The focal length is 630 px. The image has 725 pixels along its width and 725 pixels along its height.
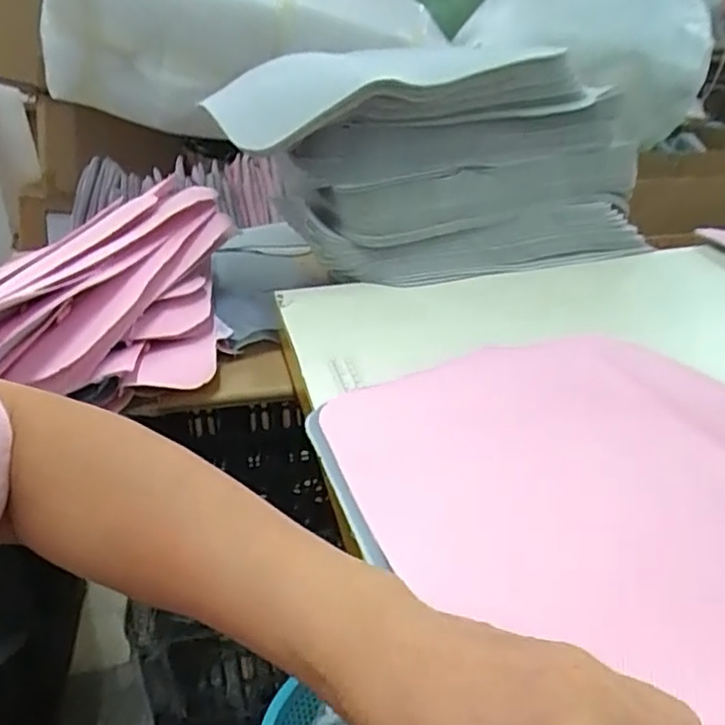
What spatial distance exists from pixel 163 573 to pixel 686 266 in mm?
627

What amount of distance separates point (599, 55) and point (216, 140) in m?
0.972

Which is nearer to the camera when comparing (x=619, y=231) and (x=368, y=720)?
(x=368, y=720)

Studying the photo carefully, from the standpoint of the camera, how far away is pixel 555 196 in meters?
0.677

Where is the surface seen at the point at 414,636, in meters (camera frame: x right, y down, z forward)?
(0.016, 0.087, 0.201)

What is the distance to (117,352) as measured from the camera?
59.0 centimetres

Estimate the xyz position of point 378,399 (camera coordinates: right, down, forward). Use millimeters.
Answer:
(11, 26, 444)

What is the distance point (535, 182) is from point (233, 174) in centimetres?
102.9

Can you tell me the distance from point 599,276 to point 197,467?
536 millimetres

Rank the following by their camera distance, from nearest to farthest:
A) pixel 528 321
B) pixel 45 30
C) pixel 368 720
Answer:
pixel 368 720, pixel 528 321, pixel 45 30

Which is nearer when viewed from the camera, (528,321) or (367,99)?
(367,99)

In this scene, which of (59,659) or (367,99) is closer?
(367,99)

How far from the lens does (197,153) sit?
1690 millimetres

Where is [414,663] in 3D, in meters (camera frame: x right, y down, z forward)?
(0.016, 0.092, 0.194)

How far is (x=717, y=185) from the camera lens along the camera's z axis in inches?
48.27

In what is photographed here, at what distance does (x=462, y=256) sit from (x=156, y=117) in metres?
1.064

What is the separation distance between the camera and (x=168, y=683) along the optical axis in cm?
78.5

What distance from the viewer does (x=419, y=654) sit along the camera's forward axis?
19.6 centimetres

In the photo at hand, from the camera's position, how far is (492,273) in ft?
2.176

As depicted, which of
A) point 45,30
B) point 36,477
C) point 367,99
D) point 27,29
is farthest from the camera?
point 27,29

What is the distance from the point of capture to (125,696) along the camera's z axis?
3.427 ft

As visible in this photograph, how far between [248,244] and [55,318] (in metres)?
0.411

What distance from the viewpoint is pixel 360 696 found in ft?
0.622
